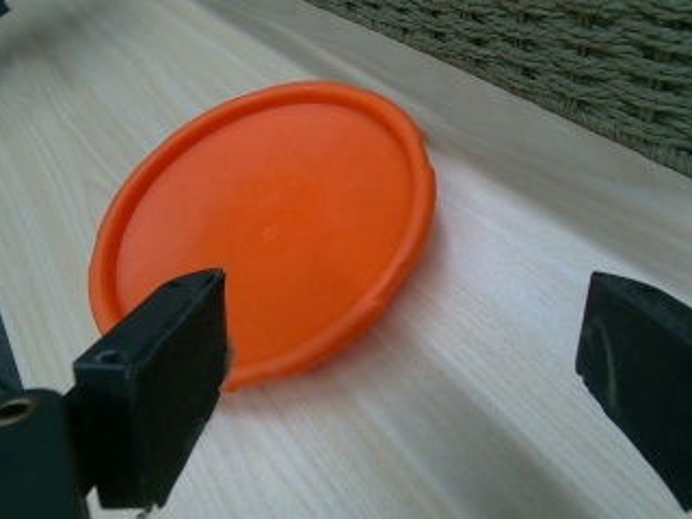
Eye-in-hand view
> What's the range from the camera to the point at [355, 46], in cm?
26.4
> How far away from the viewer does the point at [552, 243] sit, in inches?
6.6
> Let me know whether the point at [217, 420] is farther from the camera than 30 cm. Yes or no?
No.
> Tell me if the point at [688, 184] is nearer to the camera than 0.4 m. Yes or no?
Yes.
